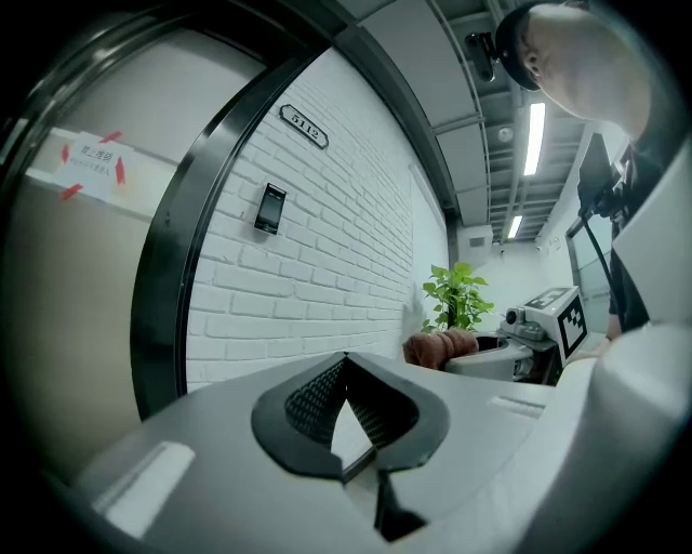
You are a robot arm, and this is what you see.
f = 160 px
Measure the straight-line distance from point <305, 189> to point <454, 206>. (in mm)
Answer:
4014 mm
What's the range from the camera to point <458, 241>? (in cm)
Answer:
357.9 cm
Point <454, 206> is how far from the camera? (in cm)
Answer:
325.5 cm
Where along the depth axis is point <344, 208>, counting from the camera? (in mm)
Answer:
737 mm
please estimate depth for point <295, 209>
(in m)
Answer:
0.540 m
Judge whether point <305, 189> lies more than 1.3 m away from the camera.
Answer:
no
